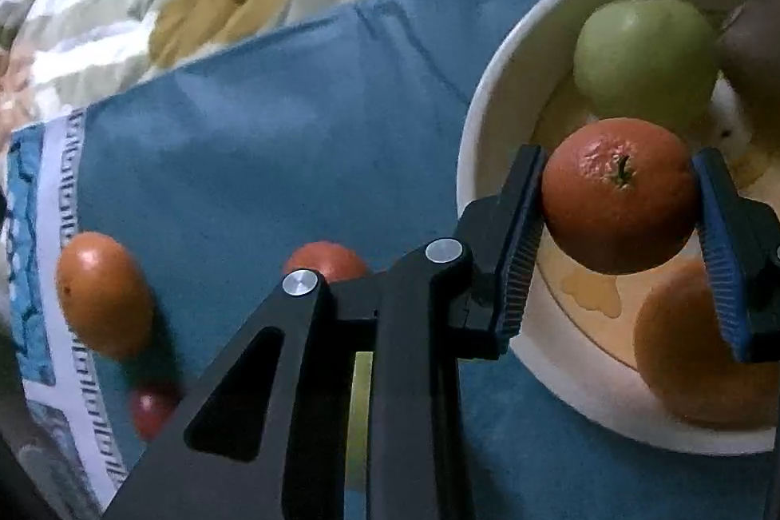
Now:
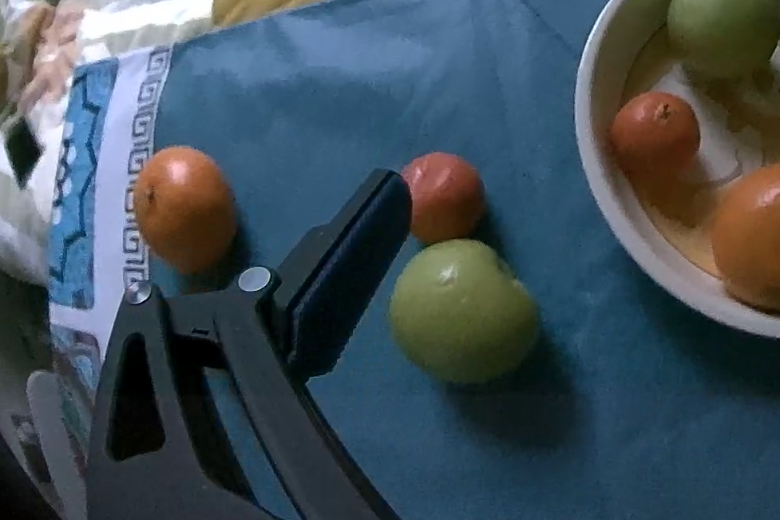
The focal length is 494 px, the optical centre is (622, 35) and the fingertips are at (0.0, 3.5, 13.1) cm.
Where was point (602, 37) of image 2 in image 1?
[491, 91]
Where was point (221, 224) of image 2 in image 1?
[137, 313]
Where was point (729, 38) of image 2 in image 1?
[649, 84]
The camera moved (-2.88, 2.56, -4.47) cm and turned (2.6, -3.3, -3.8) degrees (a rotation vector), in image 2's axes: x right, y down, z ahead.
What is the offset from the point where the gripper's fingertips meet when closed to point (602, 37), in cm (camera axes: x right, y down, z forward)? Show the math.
Match in image 1: (491, 91)
Lens distortion: small
Corrected for the turn = (491, 91) rotated by (-2.6, 3.3, 3.8) degrees = (516, 105)
Shift in x = 516 - 602 = -86 px
Pixels from centre = 516 - 622 = -106 px
Depth = (focal length * move right - pixels from centre * move ahead) / shift = (494 * (-2.88) - (-106) * (-4.47)) / (-86) = (-1422.72 - 473.82) / (-86) = -1896.54 / (-86) = 22.1 cm
Right of the camera = (x - centre x) * depth / focal length = (602 - 622) * 22.1 / 494 = -0.9 cm
Down from the camera = (y - centre y) * depth / focal length = (37 - 35) * 22.1 / 494 = 0.1 cm
From the fingertips = (right, down, depth) - fingertips = (-0.9, 0.1, 22.1) - (0.0, 3.5, 13.1) = (-0.9, -3.4, 9.0) cm
Is that point where the fingertips would close? no
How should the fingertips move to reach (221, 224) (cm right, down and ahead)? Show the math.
Match in image 1: (137, 313)
Lens distortion: too large to triangulate
Depth by eye: about 15.5 cm
Right of the camera: about -18.1 cm
Down from the camera: about 8.6 cm
From the fingertips = (right, down, depth) - fingertips = (-18.1, 8.6, 15.5) - (0.0, 3.5, 13.1) = (-18.1, 5.1, 2.4) cm
Is that point where the fingertips would close? no
